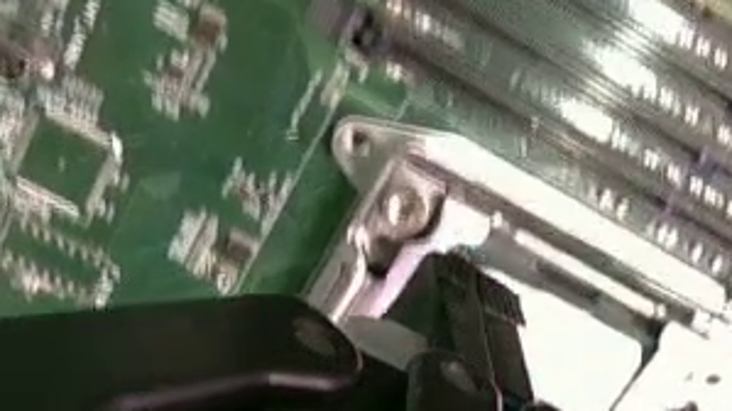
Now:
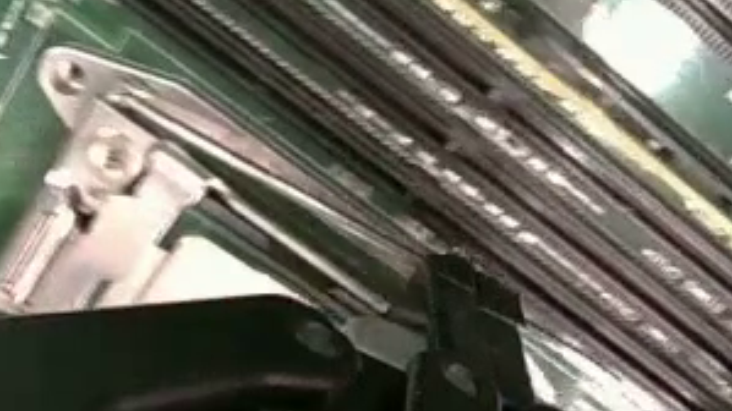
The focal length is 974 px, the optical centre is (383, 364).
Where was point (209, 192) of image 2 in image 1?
[491, 228]
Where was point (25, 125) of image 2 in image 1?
[316, 194]
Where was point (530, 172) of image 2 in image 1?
out of view
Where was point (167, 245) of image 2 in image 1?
hidden
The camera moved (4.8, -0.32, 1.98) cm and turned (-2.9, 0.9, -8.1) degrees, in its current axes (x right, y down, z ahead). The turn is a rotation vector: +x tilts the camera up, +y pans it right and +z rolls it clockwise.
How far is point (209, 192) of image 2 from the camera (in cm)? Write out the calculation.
Same point in image 1: (491, 228)
Lens distortion: small
Without the rotation = (491, 228) rotated by (2.9, -0.9, 8.1) degrees = (498, 193)
Parallax in x = 498 − 209 = 289 px
Pixels from centre = 498 − 383 = 115 px
Depth = (focal length × move right − pixels from centre × move ahead) ÷ parallax = (974 × 4.8 − 115 × 1.98) ÷ 289 = (4675.2 − 227.7) ÷ 289 = 4447.5 ÷ 289 = 15.4 cm
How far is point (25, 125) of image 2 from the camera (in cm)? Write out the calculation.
Same point in image 1: (316, 194)
Lens distortion: small
Without the rotation = (316, 194) rotated by (2.9, -0.9, 8.1) degrees = (328, 134)
Parallax in x = 328 − 25 = 303 px
Pixels from centre = 328 − 383 = -55 px
Depth = (focal length × move right − pixels from centre × move ahead) ÷ parallax = (974 × 4.8 − (-55) × 1.98) ÷ 303 = (4675.2 − (-108.9)) ÷ 303 = 4784.1 ÷ 303 = 15.8 cm
